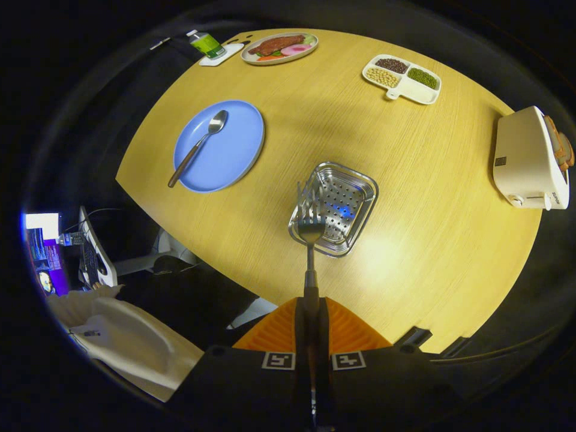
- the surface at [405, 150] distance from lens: 257 millimetres.
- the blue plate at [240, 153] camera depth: 327 millimetres.
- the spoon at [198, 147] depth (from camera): 341 millimetres.
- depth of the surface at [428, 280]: 243 millimetres.
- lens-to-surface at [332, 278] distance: 283 millimetres.
